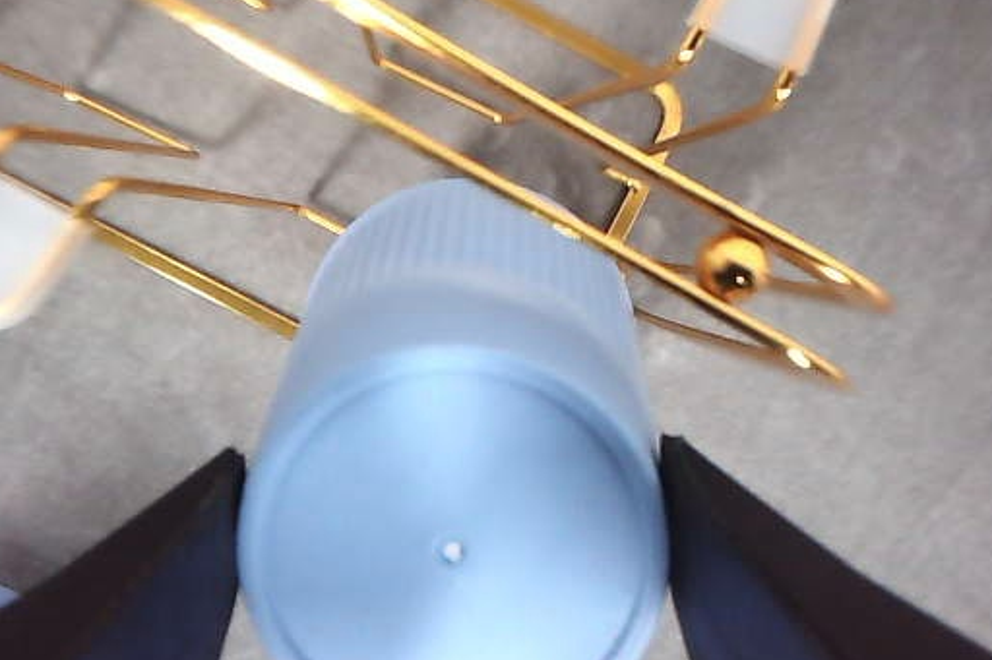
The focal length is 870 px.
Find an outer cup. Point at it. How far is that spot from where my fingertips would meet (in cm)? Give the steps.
Where the fingertips would meet: pixel (454, 474), depth ≈ 12.3 cm
Outer cup: pixel (452, 533), depth ≈ 11.4 cm
Forward = object depth - fingertip depth = 11.4 - 12.3 = -0.9 cm
Right of the fingertips ≈ 0.0 cm
Down from the fingertips ≈ 0.5 cm
Straight-line distance = sqrt(forward^2 + right^2 + down^2) = sqrt((-0.9)^2 + 0.0^2 + 0.5^2) = 1.0 cm
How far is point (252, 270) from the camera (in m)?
0.28
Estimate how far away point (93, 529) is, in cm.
28.3
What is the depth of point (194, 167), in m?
0.28
